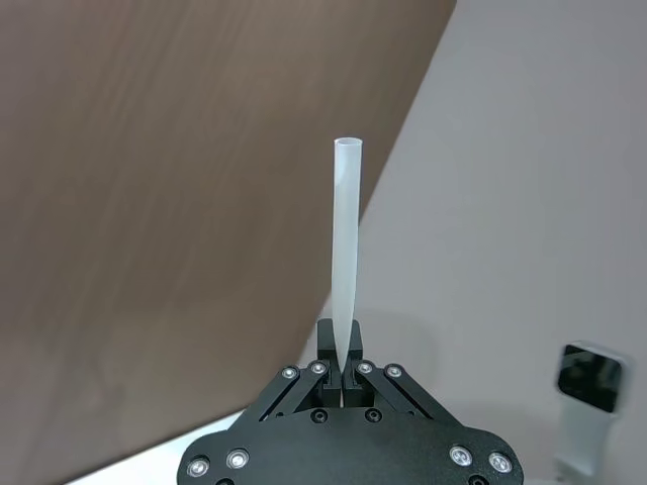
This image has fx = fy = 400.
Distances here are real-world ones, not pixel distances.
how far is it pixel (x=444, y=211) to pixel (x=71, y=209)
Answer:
61.0 cm.
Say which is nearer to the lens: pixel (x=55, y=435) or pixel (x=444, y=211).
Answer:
Pixel (x=55, y=435).
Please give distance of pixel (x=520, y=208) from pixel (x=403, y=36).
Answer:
35.0 cm.
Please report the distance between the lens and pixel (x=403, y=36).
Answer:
65.1 cm.
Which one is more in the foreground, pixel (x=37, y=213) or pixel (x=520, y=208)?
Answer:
Pixel (x=37, y=213).
